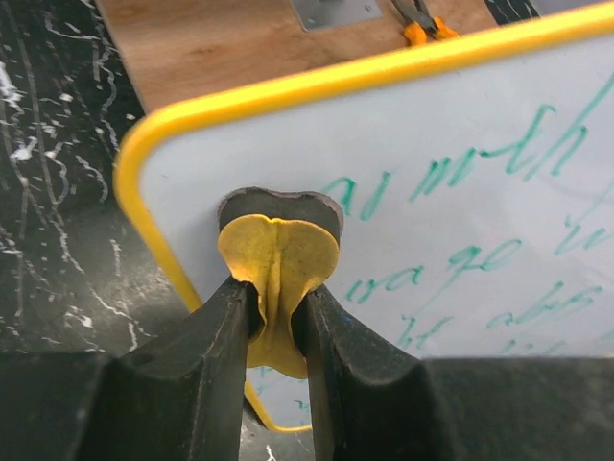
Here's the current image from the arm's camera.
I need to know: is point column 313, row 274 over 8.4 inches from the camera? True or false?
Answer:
False.
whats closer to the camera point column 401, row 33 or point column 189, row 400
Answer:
point column 189, row 400
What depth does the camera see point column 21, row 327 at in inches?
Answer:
10.2
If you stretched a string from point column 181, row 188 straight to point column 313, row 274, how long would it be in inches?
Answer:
1.8
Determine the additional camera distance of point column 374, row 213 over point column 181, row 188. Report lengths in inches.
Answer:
1.0
